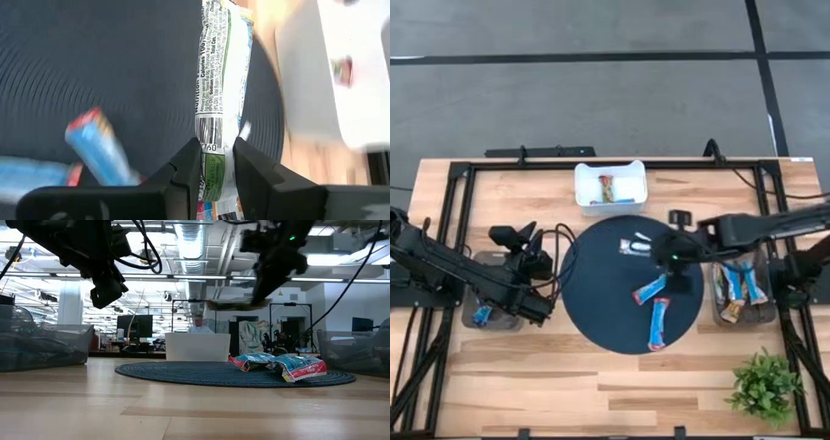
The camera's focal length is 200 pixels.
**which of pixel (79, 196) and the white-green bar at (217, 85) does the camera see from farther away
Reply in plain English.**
The white-green bar at (217, 85) is more distant.

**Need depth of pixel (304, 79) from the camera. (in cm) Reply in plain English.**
Somewhere near 24.3 cm.

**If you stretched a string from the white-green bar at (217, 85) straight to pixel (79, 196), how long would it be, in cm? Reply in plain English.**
7.8 cm

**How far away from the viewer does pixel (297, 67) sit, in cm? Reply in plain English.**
Depth: 25.3 cm.

